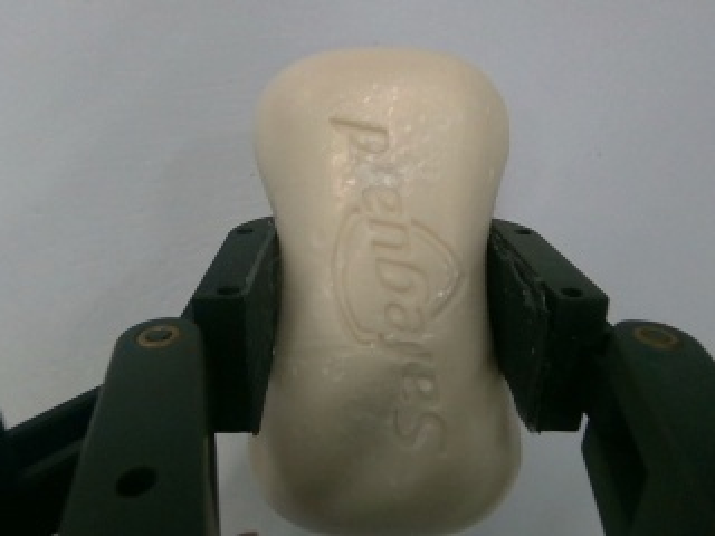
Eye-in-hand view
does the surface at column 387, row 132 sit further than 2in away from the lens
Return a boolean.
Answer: True
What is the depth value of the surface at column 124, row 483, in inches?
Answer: Its depth is about 1.9in.
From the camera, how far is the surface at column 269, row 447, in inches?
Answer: The surface at column 269, row 447 sits about 3.2in away.
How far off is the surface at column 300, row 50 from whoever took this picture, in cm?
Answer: It's 14.6cm away.
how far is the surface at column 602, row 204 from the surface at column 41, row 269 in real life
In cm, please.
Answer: Looks like 16.3cm.
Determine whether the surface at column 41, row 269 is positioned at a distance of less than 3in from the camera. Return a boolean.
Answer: False
